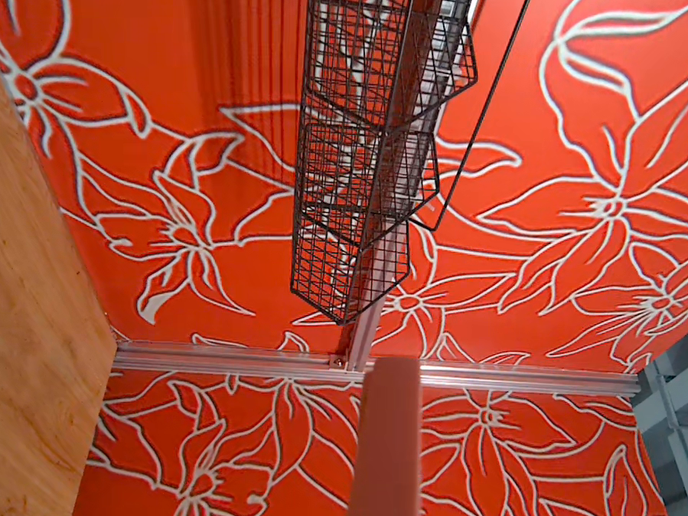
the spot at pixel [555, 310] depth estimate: 79.3cm
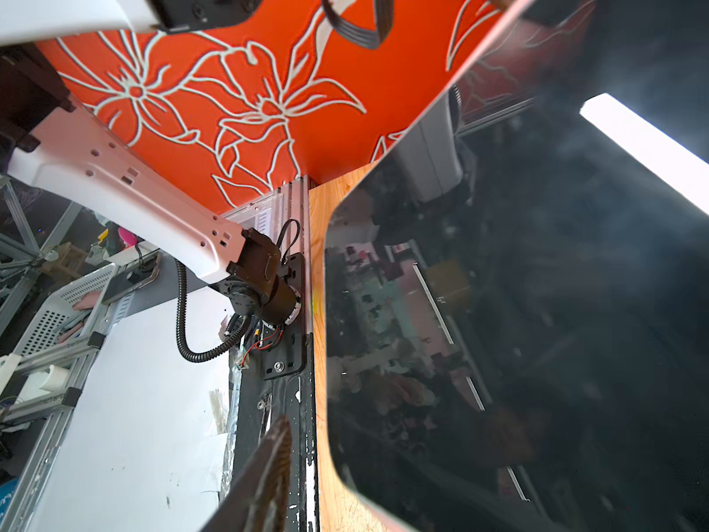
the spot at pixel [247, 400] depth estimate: 42.2cm
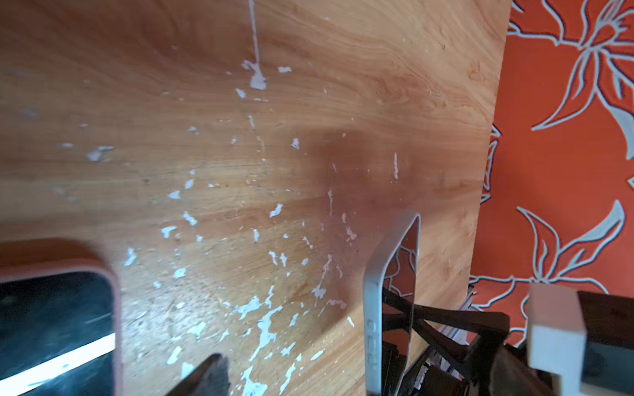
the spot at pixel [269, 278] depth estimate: 19.9cm
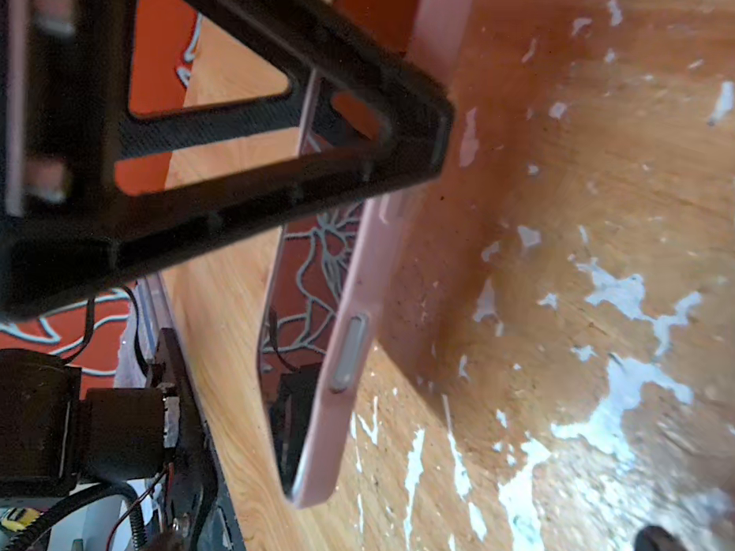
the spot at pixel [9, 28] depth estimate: 6.4cm
